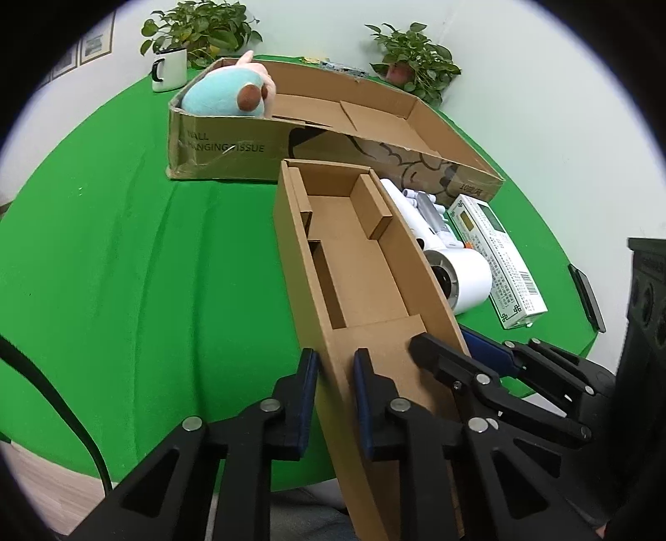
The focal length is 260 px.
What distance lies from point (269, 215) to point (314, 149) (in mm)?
78

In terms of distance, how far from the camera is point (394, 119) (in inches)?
19.18

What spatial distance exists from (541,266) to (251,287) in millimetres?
488

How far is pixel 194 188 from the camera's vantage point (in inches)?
8.32

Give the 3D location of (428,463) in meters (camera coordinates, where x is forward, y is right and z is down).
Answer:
(0.050, 0.023, 0.044)

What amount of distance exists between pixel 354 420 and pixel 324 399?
0.029m

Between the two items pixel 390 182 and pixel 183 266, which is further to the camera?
pixel 390 182

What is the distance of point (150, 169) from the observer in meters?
0.208

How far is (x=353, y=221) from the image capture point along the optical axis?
0.198 metres

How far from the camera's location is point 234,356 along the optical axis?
0.486ft

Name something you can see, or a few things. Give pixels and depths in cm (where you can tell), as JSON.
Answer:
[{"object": "dark phone", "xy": [587, 298]}, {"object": "white mug", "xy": [169, 69]}, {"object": "long narrow open cardboard box", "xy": [358, 266], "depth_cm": 17.5}]

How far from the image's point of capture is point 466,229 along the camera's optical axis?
28.9cm

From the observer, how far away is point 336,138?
214 millimetres

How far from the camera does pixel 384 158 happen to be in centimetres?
24.2

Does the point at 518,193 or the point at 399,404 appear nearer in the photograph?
the point at 399,404

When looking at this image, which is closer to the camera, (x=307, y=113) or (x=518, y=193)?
(x=307, y=113)

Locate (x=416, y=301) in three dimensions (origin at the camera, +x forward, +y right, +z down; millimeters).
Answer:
(160, 52, 10)

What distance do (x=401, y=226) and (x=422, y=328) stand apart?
71 mm
